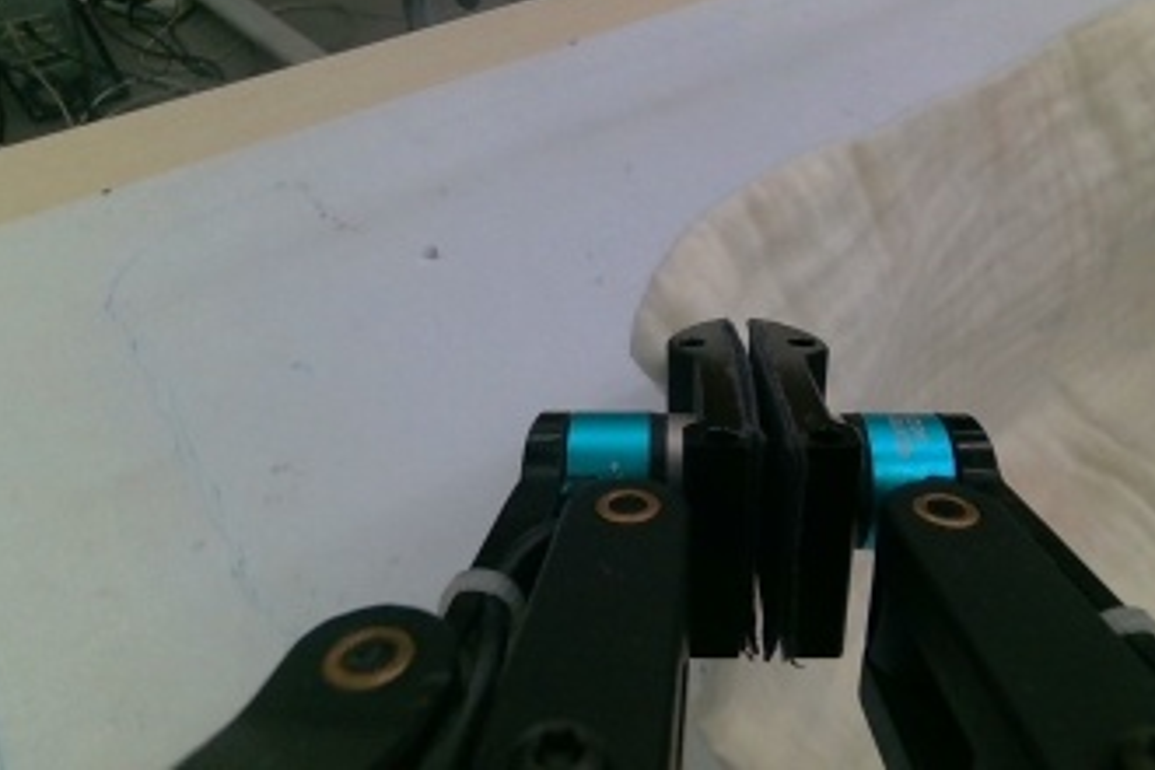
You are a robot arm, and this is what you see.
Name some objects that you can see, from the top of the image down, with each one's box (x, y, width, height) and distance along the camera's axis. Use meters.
- black cable: [497, 518, 59, 60], 0.094 m
- black cable: [420, 598, 91, 172], 0.071 m

